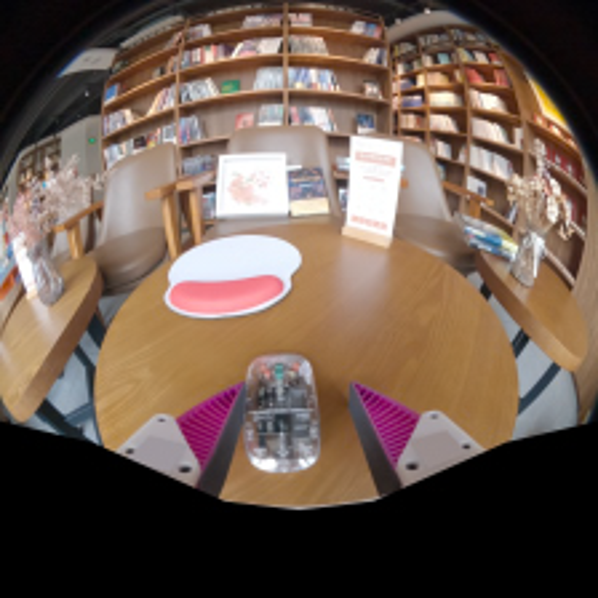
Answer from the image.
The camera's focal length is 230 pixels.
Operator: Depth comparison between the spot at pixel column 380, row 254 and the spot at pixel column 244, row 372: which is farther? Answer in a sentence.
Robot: For the spot at pixel column 380, row 254 versus the spot at pixel column 244, row 372, the deeper object is the spot at pixel column 380, row 254.
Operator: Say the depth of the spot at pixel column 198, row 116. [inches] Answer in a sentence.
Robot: From the look of it, the spot at pixel column 198, row 116 is 57.6 in from the camera.
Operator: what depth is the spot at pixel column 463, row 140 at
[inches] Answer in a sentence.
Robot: The depth at the spot at pixel column 463, row 140 is 67.1 in.
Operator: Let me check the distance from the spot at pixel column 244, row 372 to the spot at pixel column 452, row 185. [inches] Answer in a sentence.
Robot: The spot at pixel column 244, row 372 and the spot at pixel column 452, row 185 are 57.6 in apart.
